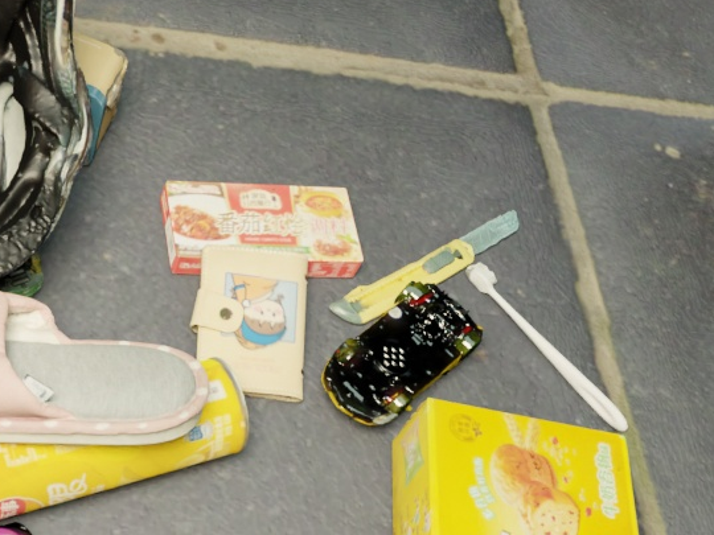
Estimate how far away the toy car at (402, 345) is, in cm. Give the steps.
Edges: (339, 409), (458, 302)
Physical size ≈ 12.1 cm
Size in the image = √((458 - 339)² + (409 - 302)²) = 160 px
Focal length ≈ 1210 px
Depth = focal length × physical size / size in the image = 1210 × 12.1 / 160 = 91.5 cm
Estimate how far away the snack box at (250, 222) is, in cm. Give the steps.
Edges: (164, 228), (358, 231)
Physical size ≈ 15.3 cm
Size in the image = √((358 - 164)² + (231 - 228)²) = 194 px
Depth = focal length × physical size / size in the image = 1210 × 15.3 / 194 = 95.4 cm
